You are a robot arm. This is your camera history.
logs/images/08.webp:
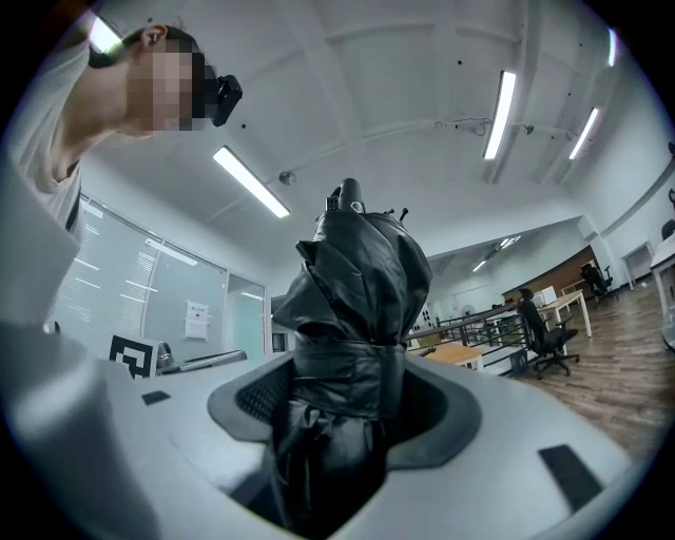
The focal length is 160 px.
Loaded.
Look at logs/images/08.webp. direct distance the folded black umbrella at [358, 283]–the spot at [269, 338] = 11 ft.
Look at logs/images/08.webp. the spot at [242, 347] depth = 8 ft.
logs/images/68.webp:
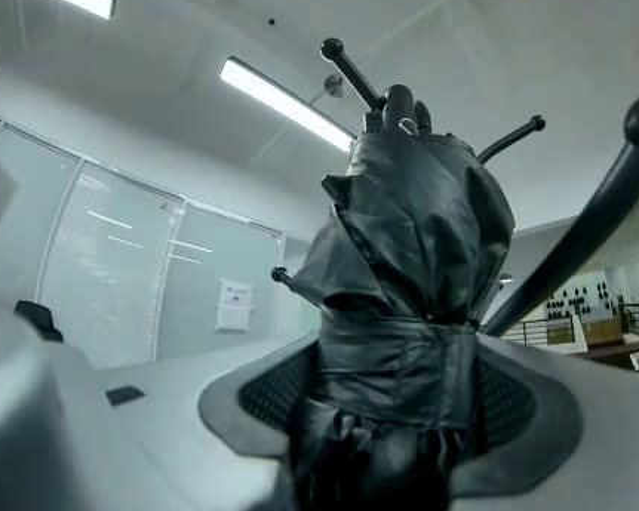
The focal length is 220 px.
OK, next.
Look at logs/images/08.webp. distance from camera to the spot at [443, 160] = 7 ft.
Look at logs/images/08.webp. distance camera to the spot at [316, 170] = 8 ft.
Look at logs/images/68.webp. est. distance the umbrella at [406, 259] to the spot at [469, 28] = 8 ft.
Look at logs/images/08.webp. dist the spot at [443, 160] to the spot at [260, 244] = 13 ft.
